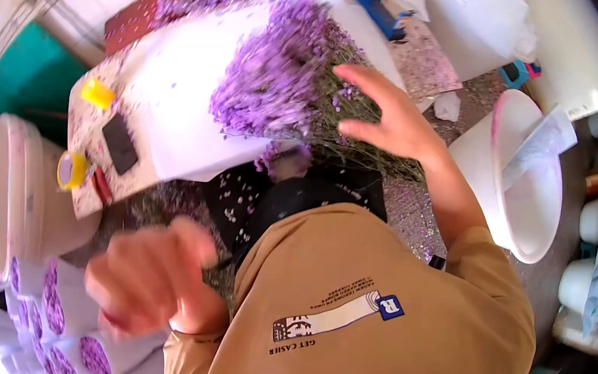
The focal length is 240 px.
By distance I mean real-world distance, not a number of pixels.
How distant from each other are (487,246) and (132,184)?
0.71 meters

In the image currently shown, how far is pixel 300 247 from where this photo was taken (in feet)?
1.18

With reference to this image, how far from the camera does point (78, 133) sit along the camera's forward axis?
466 mm

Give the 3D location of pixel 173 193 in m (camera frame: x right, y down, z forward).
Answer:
(-0.582, 0.030, 0.990)

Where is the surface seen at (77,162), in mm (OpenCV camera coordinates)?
(-623, -71, 440)

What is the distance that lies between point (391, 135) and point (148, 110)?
53.8cm

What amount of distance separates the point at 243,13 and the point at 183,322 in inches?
28.55

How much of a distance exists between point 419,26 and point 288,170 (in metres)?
0.65

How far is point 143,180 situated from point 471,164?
3.963 ft

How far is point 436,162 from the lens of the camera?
0.866 feet

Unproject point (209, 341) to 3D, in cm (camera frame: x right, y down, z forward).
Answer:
(-12.0, 21.5, 25.8)

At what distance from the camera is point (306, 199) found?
1.482 ft

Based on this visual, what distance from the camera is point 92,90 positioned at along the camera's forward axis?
389 mm

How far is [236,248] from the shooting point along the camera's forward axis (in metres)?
0.53

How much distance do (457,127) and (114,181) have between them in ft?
5.76

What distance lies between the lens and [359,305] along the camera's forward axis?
218 mm

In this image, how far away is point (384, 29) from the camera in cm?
52.5

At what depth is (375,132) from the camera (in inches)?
10.99
